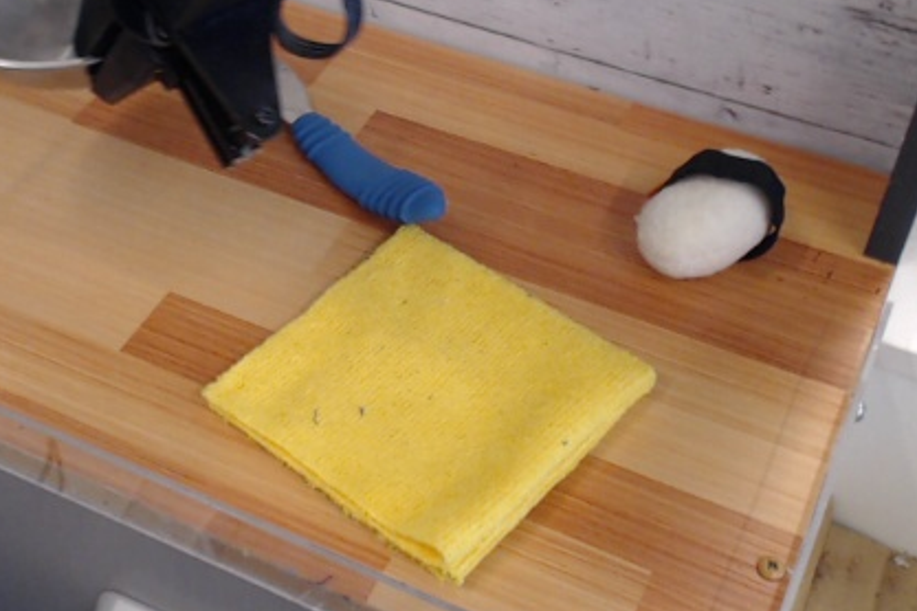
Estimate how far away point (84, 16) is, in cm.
40.6
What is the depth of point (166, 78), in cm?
39.6
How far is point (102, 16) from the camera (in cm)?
39.6
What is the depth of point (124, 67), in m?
0.399
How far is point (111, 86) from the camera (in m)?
0.415
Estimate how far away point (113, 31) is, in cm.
41.9
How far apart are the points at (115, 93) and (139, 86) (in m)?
0.020
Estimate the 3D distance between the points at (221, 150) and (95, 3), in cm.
5.7
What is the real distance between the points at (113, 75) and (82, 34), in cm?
1.8
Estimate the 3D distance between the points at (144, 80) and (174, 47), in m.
0.015
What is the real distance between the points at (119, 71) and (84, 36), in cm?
2.1
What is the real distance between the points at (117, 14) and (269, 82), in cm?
5.7
